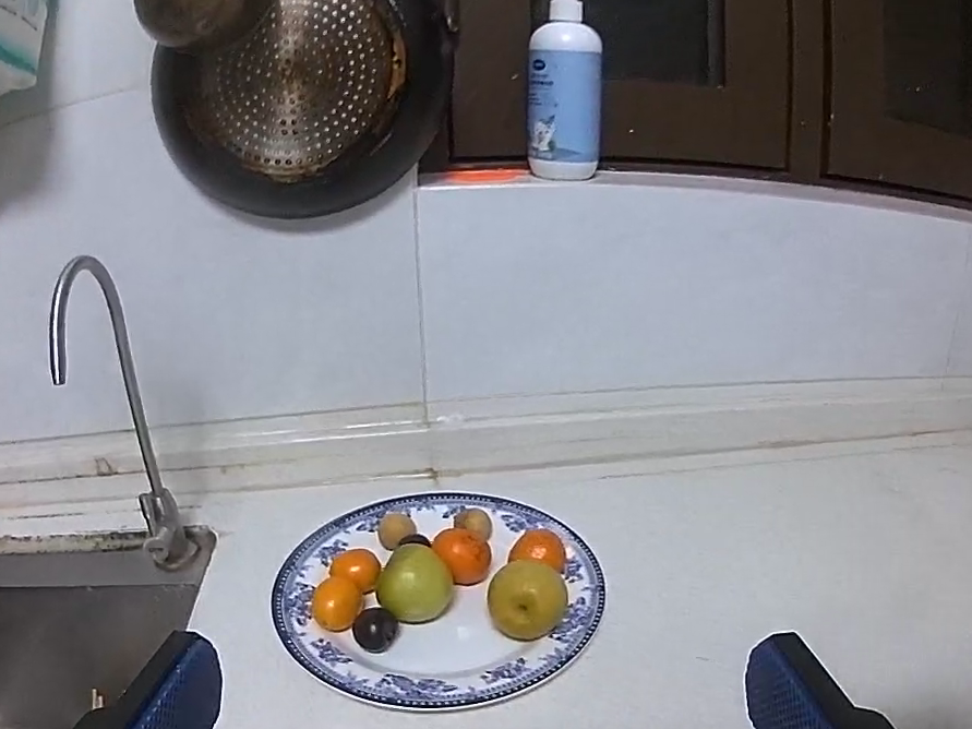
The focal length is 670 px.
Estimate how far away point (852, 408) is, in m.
0.620
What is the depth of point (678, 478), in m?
0.581
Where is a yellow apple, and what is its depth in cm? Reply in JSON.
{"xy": [525, 599], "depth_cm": 38.5}
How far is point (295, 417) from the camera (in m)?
0.568
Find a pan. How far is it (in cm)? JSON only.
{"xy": [292, 80], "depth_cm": 40.2}
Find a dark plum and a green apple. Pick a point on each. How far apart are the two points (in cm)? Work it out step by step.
Dark plum: pixel (373, 631), depth ≈ 38.7 cm
Green apple: pixel (417, 583), depth ≈ 40.3 cm
Offset in the image plane ≈ 3.7 cm
Depth offset = 40.3 - 38.7 = 1.6 cm
Distance = sqrt(offset in the image plane^2 + depth offset^2) = sqrt(3.7^2 + 1.6^2) = 4.0 cm
